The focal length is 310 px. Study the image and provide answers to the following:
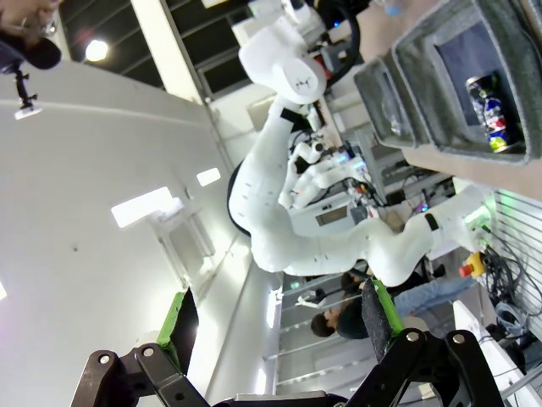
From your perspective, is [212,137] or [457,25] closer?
[457,25]

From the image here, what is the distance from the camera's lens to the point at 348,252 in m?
0.773

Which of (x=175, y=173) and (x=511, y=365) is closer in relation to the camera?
(x=511, y=365)

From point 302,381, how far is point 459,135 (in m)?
3.685

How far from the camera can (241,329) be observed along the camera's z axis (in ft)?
11.375

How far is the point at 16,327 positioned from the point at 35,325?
13.7 centimetres

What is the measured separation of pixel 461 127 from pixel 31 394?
6.318ft

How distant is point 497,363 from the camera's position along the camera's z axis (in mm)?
674

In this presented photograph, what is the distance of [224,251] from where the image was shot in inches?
161.49

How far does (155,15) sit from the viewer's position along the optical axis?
4.485 metres

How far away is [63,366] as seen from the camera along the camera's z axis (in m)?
1.272

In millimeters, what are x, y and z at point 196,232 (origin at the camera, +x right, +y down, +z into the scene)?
(-846, 260, 3502)

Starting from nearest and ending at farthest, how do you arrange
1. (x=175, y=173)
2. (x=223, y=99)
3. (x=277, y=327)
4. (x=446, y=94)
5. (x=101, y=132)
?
(x=446, y=94)
(x=101, y=132)
(x=175, y=173)
(x=277, y=327)
(x=223, y=99)

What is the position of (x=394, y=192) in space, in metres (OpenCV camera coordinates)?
(0.939, -0.130, 2.208)

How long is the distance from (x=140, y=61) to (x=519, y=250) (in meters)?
5.667

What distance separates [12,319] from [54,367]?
345 mm

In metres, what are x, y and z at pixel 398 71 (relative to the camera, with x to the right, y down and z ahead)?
(0.267, -0.287, 0.560)

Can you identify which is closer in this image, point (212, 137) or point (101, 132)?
point (101, 132)

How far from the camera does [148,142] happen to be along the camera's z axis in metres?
3.447

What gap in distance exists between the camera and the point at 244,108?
5911 mm

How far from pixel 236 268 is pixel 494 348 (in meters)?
3.775

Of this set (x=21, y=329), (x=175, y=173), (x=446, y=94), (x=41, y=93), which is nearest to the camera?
(x=446, y=94)

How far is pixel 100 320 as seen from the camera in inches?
67.31
